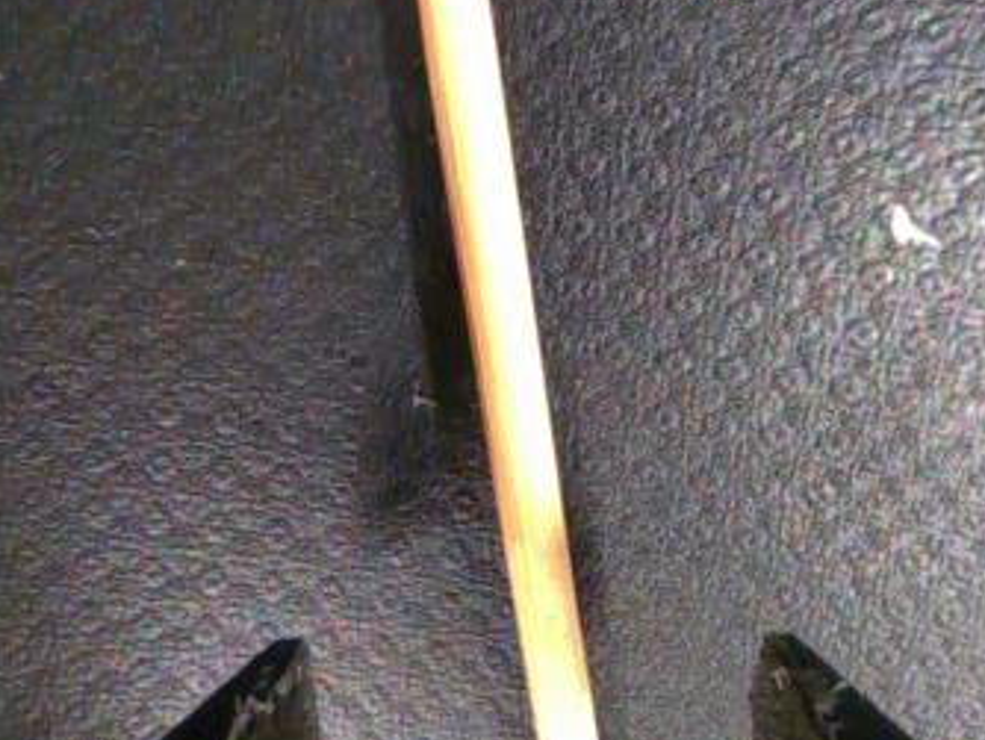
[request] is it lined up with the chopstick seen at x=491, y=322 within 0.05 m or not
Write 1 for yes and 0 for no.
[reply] 1
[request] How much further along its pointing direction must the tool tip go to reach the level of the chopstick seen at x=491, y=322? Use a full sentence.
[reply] The forward offset of the chopstick seen at x=491, y=322 from the gripper's fingertips along the gripper's axis is 21 mm.
